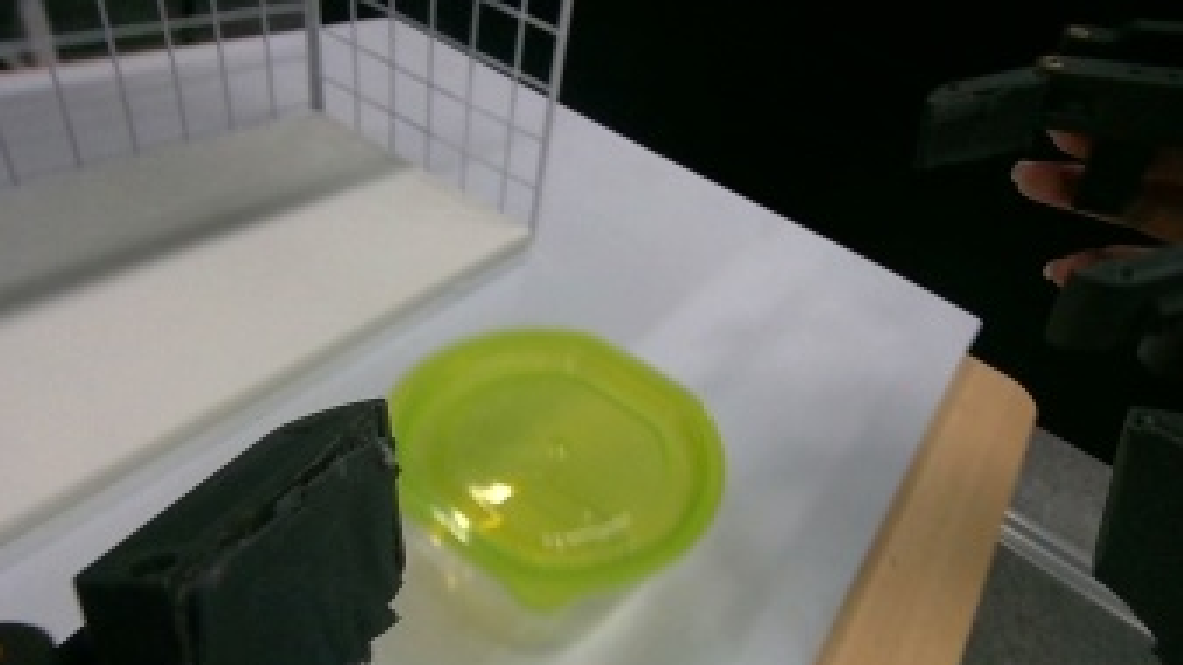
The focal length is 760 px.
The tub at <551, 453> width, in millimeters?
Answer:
103 mm
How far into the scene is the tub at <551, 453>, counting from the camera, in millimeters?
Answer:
237 mm
